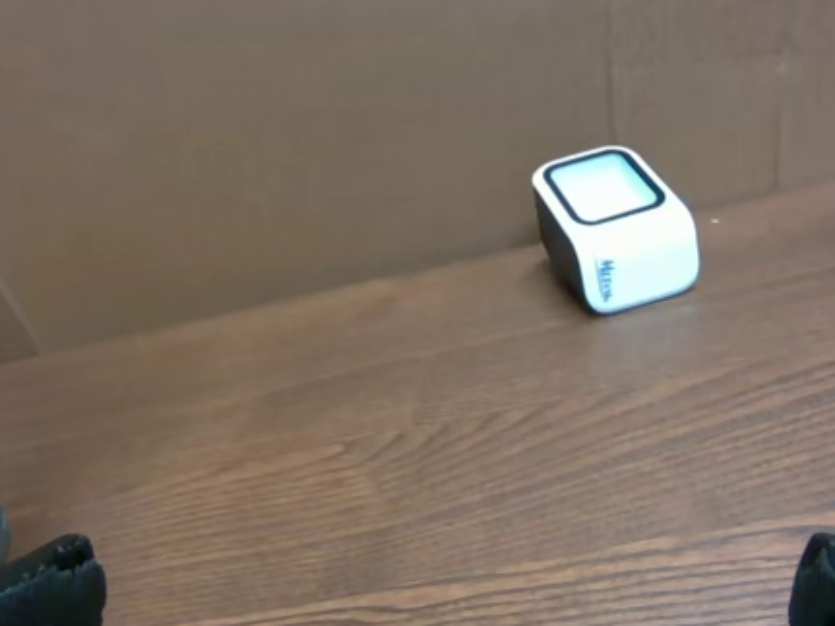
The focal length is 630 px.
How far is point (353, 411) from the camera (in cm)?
43.6
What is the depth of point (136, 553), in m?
0.364
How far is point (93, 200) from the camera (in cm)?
61.5
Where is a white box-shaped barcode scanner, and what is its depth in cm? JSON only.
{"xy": [618, 239], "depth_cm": 44.5}
